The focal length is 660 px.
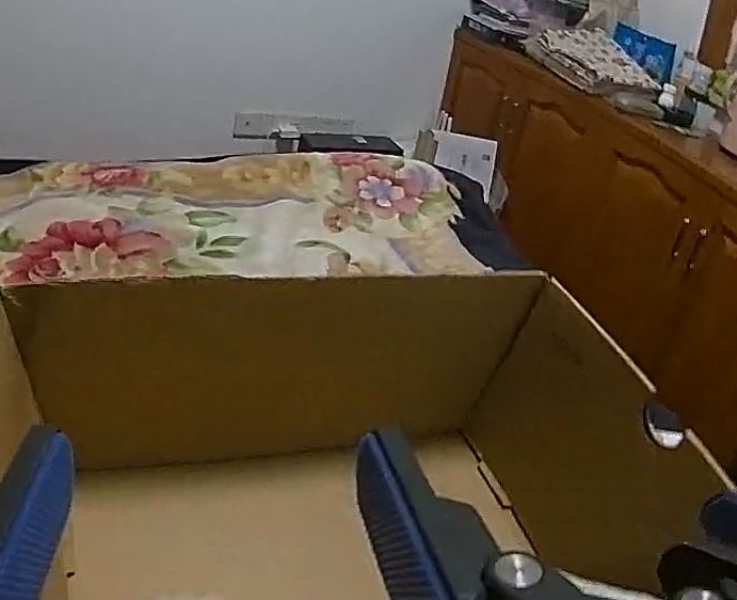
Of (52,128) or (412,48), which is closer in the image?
(52,128)

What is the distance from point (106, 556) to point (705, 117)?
6.032 feet

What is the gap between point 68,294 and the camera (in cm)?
26.9

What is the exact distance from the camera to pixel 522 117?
194.5 cm

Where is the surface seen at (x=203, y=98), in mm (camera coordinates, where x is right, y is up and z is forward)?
(-509, 640, 1962)

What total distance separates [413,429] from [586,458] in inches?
4.60

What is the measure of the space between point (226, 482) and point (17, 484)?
270mm

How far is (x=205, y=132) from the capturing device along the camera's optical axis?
2038 mm

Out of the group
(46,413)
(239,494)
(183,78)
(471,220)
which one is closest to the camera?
(46,413)

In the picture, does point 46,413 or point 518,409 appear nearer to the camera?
point 46,413

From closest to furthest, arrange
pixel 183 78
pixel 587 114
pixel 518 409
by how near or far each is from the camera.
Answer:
1. pixel 518 409
2. pixel 587 114
3. pixel 183 78

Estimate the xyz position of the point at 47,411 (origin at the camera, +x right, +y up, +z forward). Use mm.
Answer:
(-158, -58, 297)

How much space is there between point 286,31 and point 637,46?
1116mm

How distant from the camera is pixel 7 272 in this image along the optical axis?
0.879m

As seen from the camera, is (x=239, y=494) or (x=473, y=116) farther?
(x=473, y=116)

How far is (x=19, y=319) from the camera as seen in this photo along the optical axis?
264 millimetres

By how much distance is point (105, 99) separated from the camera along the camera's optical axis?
182.2 centimetres

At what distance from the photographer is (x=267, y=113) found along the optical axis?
82.34 inches

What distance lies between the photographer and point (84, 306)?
0.904ft

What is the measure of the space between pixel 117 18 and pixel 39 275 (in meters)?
1.148

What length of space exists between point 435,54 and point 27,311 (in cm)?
217.2

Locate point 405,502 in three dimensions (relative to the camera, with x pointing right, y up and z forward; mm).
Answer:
(7, -33, 105)

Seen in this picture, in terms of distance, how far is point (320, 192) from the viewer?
1.281 meters
